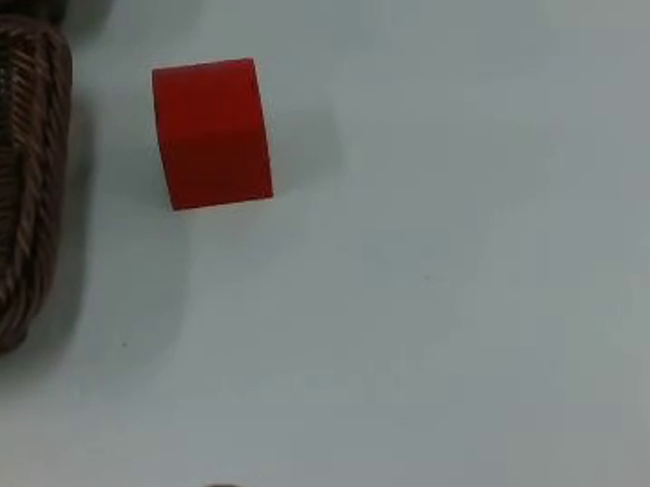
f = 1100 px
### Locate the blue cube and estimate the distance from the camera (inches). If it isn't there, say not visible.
not visible

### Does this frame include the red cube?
Yes.

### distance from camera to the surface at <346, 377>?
I'd estimate 18.2 in.

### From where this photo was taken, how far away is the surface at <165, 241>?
It's roughly 20.3 in from the lens.

